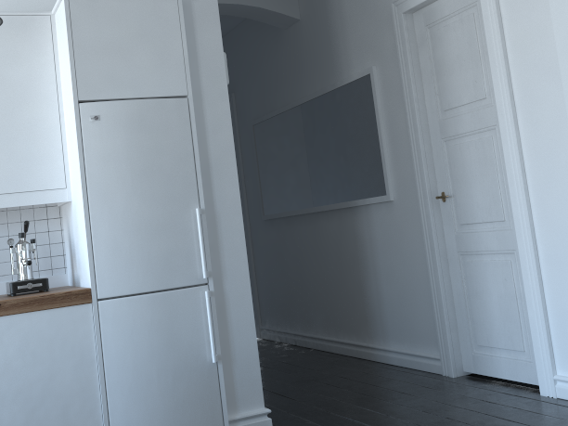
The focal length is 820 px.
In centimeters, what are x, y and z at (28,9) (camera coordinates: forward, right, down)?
(470, -150, -119)

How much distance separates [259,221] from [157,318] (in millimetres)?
3893

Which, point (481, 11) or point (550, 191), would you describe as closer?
point (550, 191)

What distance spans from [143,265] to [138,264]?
0.02m

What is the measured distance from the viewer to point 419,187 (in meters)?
5.32

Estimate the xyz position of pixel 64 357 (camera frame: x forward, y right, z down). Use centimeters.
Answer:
(400, -105, 69)

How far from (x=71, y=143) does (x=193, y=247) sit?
2.75 feet

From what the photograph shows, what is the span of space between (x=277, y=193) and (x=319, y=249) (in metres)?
0.86

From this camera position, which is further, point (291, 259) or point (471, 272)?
point (291, 259)

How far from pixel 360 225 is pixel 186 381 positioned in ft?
7.73

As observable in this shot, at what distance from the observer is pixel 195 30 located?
4431 millimetres

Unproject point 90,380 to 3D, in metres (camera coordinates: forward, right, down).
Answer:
(4.04, -0.94, 0.80)

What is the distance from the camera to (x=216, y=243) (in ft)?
14.5

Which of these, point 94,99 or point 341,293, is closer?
point 94,99

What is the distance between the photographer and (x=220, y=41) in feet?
14.7

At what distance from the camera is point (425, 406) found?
15.0 feet

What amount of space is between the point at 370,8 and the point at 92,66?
2329mm

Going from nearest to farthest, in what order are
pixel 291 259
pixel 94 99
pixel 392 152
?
1. pixel 94 99
2. pixel 392 152
3. pixel 291 259

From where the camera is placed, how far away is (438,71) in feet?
16.8

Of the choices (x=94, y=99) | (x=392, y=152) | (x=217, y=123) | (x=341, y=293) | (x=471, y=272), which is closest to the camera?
(x=94, y=99)

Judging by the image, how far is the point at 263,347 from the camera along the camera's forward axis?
7.59 metres

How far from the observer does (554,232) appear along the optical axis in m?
4.28

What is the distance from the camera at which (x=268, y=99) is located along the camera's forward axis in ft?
24.6
